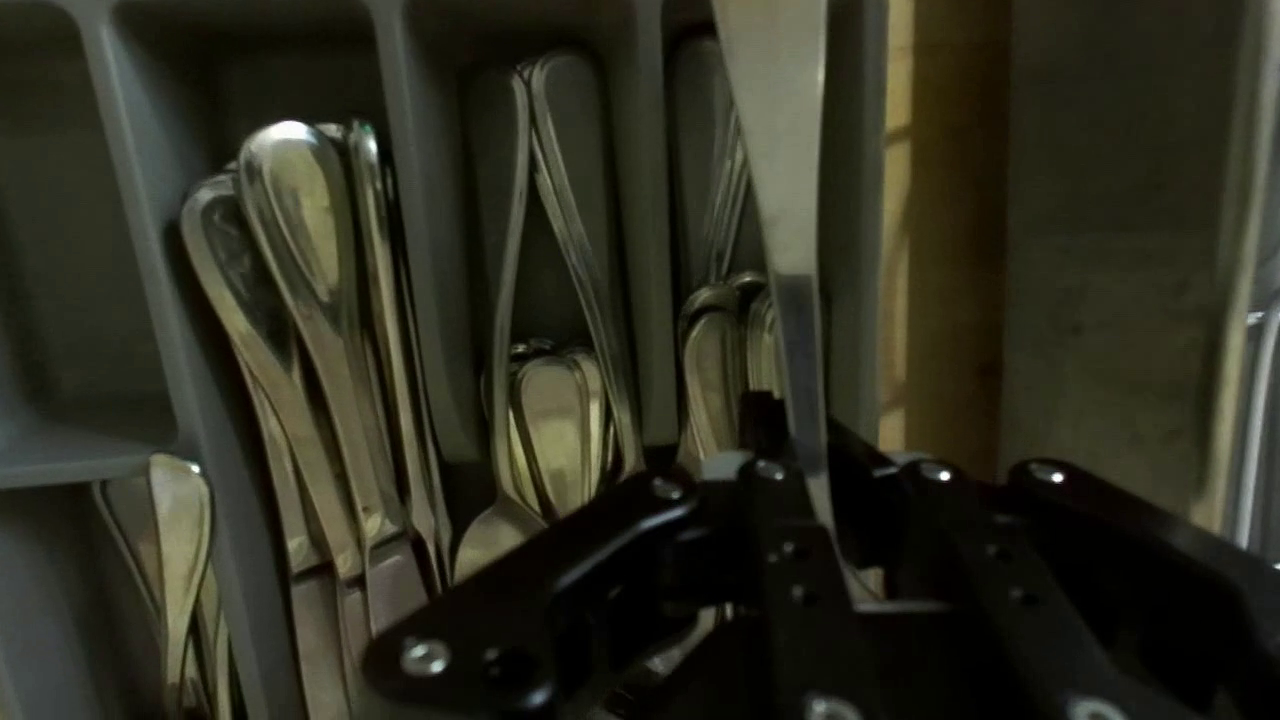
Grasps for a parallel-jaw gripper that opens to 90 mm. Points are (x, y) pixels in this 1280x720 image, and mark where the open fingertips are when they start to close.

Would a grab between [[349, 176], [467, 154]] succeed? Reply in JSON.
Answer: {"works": true}

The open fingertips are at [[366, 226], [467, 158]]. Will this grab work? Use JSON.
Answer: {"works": false, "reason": "slips"}

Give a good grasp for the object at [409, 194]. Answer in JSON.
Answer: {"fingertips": [[353, 194], [478, 190]]}

